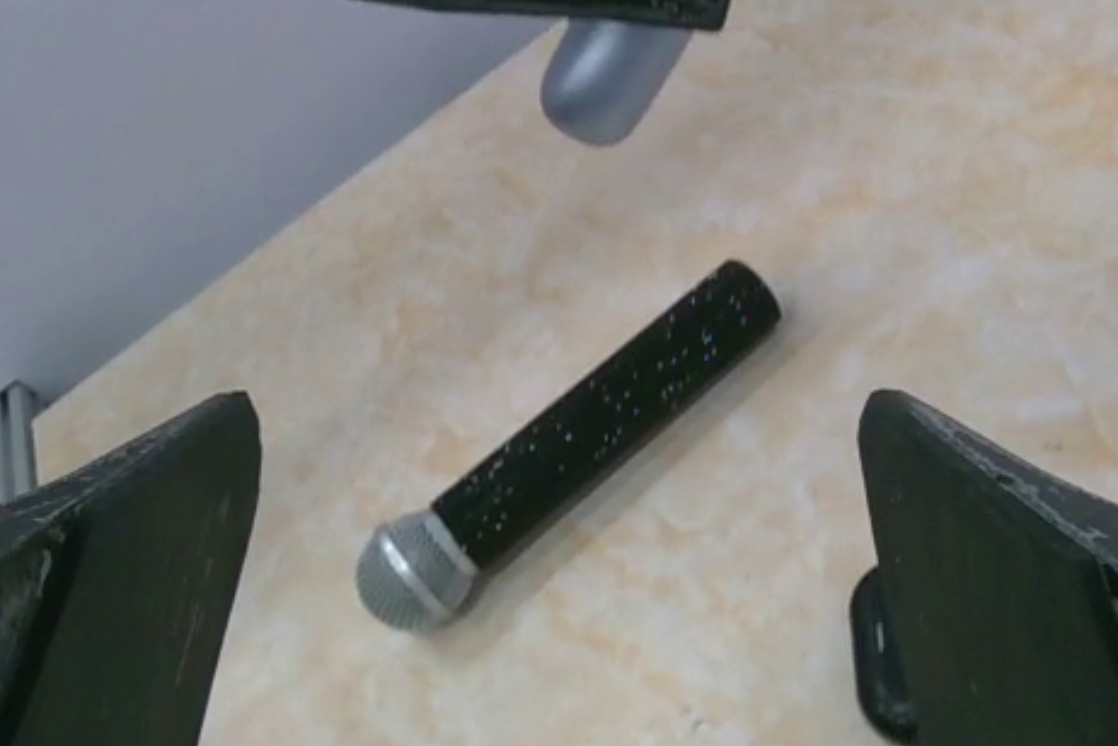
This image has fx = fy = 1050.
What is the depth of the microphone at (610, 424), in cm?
47.3
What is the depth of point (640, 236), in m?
0.609
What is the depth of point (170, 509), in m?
0.113
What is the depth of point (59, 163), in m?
0.769
